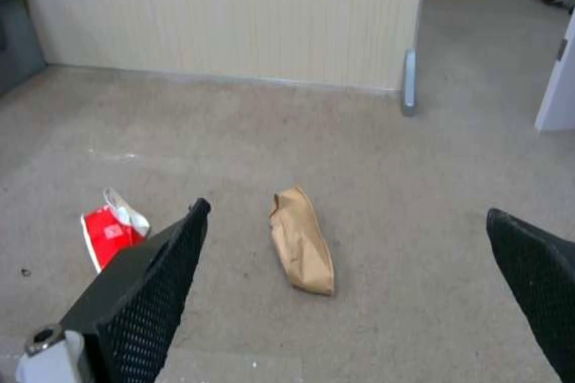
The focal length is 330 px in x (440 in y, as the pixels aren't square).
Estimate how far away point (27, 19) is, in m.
1.031
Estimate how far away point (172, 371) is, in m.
0.461
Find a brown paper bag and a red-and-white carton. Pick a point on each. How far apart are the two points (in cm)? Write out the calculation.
Brown paper bag: at (303, 243), depth ≈ 55.4 cm
Red-and-white carton: at (111, 232), depth ≈ 58.9 cm
Gap in the image plane ≈ 34.6 cm
Depth gap = 58.9 - 55.4 = 3.5 cm
Distance = sqrt(gap in the image plane^2 + depth gap^2) = sqrt(34.6^2 + 3.5^2) = 34.8 cm
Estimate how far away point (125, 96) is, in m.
1.014
